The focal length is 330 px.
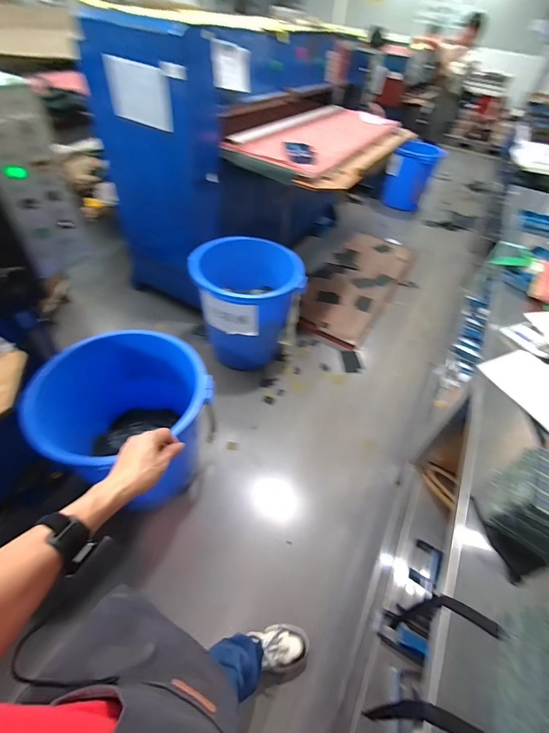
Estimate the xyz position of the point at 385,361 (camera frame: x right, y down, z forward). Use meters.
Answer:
(0.710, -0.028, 2.088)

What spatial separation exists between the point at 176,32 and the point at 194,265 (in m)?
0.89

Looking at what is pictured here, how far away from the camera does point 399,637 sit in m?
1.02

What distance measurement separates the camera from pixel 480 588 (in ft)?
2.01

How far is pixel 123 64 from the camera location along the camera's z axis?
4.466ft

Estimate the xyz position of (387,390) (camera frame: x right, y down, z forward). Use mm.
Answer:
(653, 138, 1880)

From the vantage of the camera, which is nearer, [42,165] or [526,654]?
[526,654]

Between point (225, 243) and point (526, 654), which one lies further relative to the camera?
point (225, 243)

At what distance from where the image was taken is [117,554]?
1.23 m

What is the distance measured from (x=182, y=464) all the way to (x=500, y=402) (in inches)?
47.94

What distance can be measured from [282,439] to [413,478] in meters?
0.69

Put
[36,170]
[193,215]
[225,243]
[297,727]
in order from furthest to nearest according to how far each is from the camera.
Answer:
[193,215] → [225,243] → [297,727] → [36,170]

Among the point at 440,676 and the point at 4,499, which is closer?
the point at 440,676

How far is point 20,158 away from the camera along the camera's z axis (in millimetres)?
853

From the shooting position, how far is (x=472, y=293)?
242.0cm

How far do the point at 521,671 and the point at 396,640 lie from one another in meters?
0.66

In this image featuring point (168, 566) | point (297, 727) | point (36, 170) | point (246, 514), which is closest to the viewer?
point (36, 170)

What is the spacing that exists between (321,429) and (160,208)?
1742mm

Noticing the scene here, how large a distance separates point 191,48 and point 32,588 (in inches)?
72.42

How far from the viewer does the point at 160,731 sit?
279mm

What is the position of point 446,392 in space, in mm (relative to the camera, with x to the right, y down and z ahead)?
(890, 137, 1681)

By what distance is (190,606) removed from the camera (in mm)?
1245

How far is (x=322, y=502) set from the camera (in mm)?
1600
